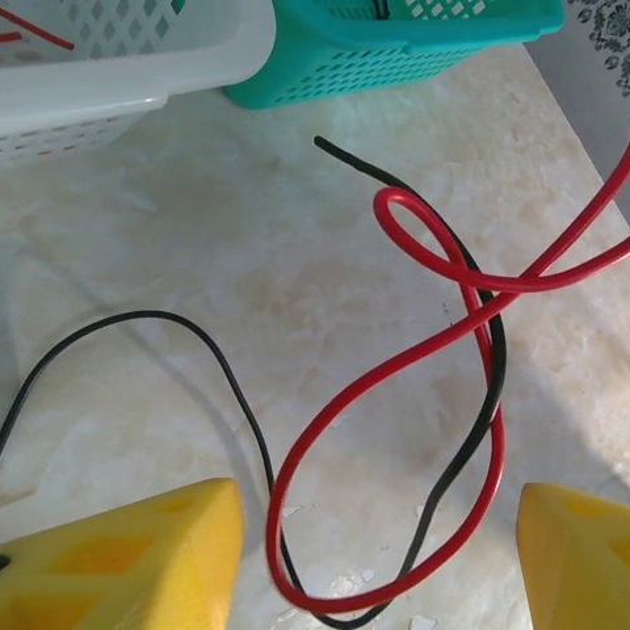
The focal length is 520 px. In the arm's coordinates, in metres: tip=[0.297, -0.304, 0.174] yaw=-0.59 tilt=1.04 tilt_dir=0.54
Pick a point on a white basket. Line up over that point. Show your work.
White basket: at (41, 101)
Where the gripper would land: (152, 535)
Gap right in the image ≈ -0.074 m
Gap up in the image ≈ 0.098 m
Image right, in the arm's axes = (cos(yaw), sin(yaw)) = (cos(-0.59), sin(-0.59)) = (0.831, -0.556)
Image up, in the arm's axes = (-sin(yaw), cos(yaw)) = (0.556, 0.831)
Move = gap right * image right + gap up * image up = -0.074 * (0.831, -0.556) + 0.098 * (0.556, 0.831) = (-0.007, 0.123) m
Target = tip + move = (0.297, -0.304) + (-0.007, 0.123) = (0.290, -0.181) m
Distance to move = sqrt((-0.007)^2 + 0.123^2) = 0.123 m
Already lined up (within 0.02 m)? 0.123 >= 0.02, so no
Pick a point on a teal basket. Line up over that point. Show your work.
Teal basket: at (444, 32)
Where the gripper would land: (152, 535)
Gap right in the image ≈ 0.067 m
Gap up in the image ≈ 0.232 m
Image right, in the arm's axes = (cos(yaw), sin(yaw)) = (cos(-0.59), sin(-0.59)) = (0.831, -0.556)
Image up, in the arm's axes = (-sin(yaw), cos(yaw)) = (0.556, 0.831)
Move = gap right * image right + gap up * image up = 0.067 * (0.831, -0.556) + 0.232 * (0.556, 0.831) = (0.185, 0.156) m
Target = tip + move = (0.297, -0.304) + (0.185, 0.156) = (0.482, -0.148) m
Distance to move = sqrt(0.185^2 + 0.156^2) = 0.242 m
Already lined up (within 0.02 m)? 0.242 >= 0.02, so no
